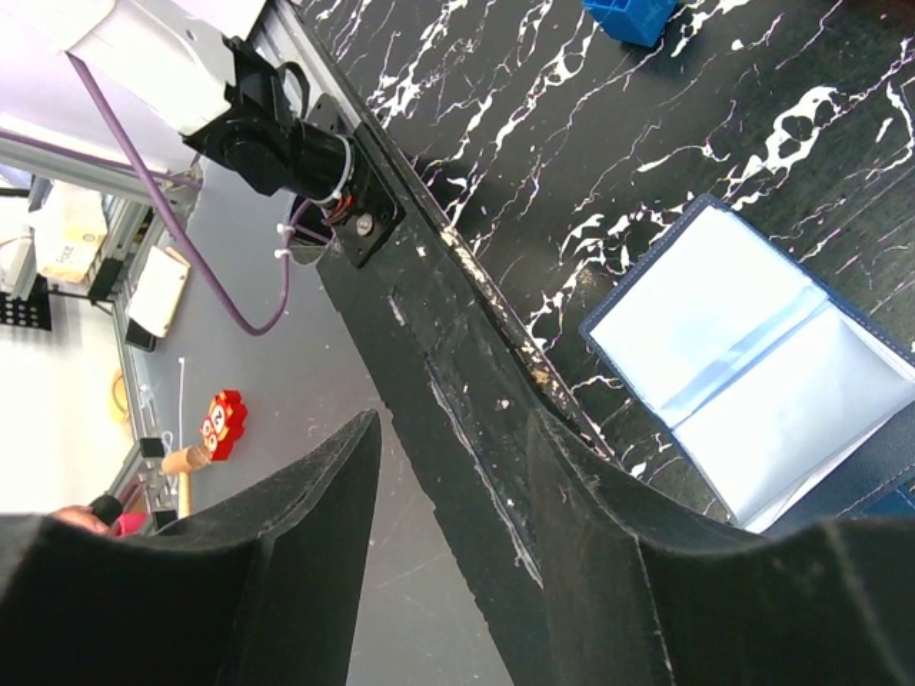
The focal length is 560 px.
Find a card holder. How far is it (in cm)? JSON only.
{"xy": [764, 375], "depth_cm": 26.2}
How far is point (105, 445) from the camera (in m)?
2.337
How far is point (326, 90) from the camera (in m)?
0.569
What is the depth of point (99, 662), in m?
0.040
